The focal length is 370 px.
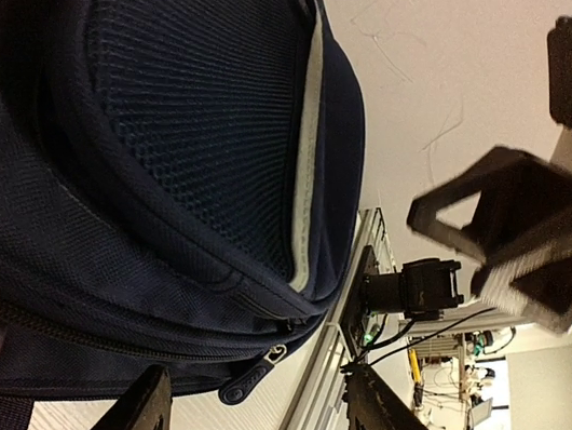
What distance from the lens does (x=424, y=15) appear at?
1.616 ft

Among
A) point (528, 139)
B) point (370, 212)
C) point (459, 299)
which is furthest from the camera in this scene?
point (370, 212)

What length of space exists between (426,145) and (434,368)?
3.083 m

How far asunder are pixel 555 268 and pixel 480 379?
3020 millimetres

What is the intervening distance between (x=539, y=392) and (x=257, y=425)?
18.584 ft

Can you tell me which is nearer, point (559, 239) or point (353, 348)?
point (559, 239)

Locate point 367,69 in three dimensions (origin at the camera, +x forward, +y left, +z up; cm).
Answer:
(56.5, -13.7, 23.7)

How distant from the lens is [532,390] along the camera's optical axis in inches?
159.76

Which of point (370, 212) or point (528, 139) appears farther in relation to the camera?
point (370, 212)

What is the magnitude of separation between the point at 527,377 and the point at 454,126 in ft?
18.260

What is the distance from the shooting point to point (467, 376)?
97.97 inches

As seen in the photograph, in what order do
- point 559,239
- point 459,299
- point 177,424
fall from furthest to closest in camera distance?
point 459,299, point 177,424, point 559,239

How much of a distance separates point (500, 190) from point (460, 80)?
443mm

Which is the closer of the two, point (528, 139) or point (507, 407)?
point (528, 139)

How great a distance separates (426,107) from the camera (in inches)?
22.26

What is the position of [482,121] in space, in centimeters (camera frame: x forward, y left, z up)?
(54.4, -33.2, 15.1)

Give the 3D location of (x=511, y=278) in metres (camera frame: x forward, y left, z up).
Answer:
(0.119, -0.084, -0.024)

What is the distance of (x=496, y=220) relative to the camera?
17.7 centimetres

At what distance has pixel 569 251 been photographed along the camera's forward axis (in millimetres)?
114

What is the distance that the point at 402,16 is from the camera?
19.89 inches

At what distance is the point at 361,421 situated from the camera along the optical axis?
0.085m

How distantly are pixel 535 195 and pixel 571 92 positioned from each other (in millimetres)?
56

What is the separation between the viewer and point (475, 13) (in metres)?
0.463
